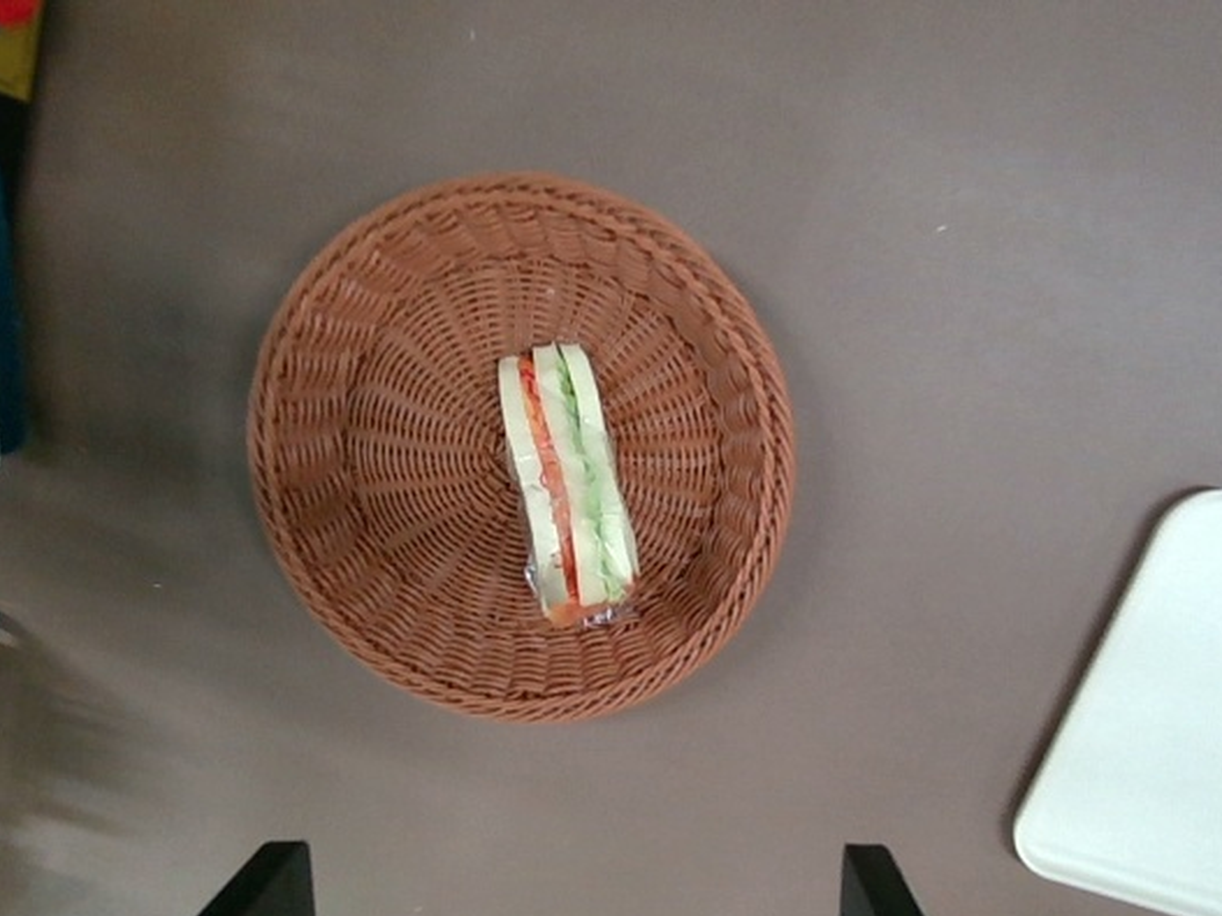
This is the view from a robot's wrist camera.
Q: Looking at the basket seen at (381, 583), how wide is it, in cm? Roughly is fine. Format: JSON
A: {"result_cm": 29}
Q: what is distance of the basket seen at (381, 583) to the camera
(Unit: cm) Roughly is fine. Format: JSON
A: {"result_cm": 53}
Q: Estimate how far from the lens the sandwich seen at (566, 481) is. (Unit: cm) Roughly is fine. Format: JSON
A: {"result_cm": 44}
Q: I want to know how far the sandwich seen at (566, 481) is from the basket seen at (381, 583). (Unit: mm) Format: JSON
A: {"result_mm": 161}
